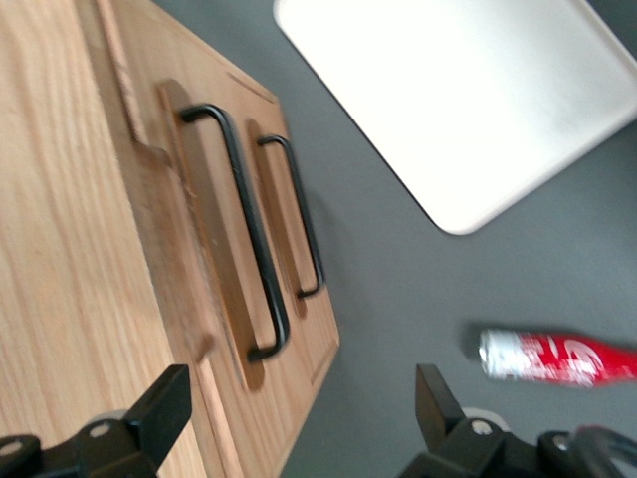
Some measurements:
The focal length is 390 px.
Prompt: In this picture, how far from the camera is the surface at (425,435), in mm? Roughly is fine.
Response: 122 mm

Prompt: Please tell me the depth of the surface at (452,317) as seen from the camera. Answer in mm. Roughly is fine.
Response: 496 mm

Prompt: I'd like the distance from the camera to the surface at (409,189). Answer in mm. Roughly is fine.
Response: 486 mm

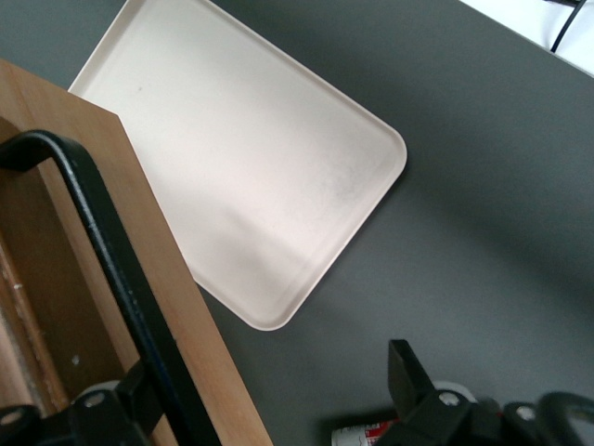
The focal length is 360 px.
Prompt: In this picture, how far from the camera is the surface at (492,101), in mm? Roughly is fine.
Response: 383 mm

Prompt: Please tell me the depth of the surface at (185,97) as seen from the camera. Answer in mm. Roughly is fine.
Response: 425 mm

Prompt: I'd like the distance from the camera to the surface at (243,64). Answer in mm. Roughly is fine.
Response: 416 mm

